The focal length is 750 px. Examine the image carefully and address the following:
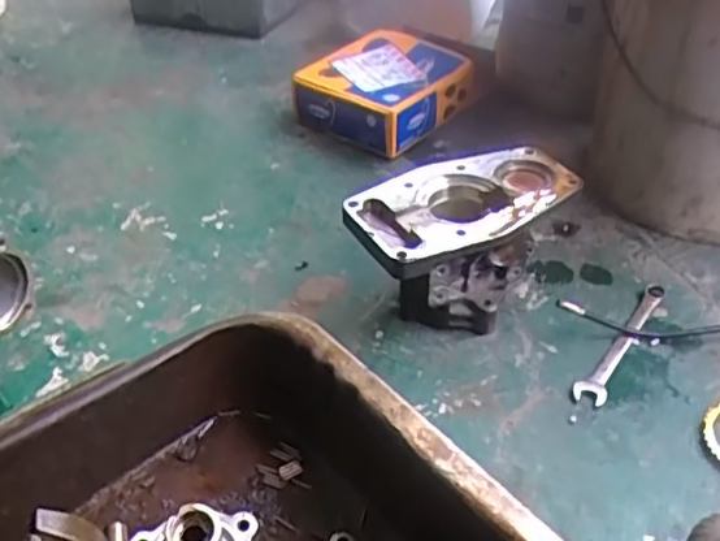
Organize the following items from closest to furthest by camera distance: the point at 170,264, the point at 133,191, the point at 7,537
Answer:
the point at 7,537
the point at 170,264
the point at 133,191

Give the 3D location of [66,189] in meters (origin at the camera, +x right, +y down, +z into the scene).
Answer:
(-0.330, -0.092, 0.842)

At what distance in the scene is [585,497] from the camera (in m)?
0.552

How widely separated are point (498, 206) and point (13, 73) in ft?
2.440

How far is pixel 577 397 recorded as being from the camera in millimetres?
616

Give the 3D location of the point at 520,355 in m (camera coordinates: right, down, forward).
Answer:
(0.140, 0.074, 0.651)

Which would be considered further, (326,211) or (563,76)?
(563,76)

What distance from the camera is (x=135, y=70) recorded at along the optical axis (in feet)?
3.454

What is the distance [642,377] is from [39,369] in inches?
20.46

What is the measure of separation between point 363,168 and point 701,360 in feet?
1.371

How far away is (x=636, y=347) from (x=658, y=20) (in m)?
0.283

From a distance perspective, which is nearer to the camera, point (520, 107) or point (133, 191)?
point (133, 191)

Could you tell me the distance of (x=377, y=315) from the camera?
0.692 metres

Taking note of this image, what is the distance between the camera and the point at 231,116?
94.9cm

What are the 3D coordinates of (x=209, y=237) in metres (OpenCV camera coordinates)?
(-0.157, -0.035, 0.781)

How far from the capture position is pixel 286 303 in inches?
27.77

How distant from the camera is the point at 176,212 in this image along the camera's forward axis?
2.663 feet

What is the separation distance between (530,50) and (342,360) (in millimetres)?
582

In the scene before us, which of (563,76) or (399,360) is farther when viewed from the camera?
(563,76)

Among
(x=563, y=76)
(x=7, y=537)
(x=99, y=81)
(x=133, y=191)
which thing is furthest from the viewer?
(x=99, y=81)

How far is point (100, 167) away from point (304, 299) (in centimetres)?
33.5

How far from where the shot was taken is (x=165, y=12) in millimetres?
1120

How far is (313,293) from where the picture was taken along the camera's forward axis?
707 mm
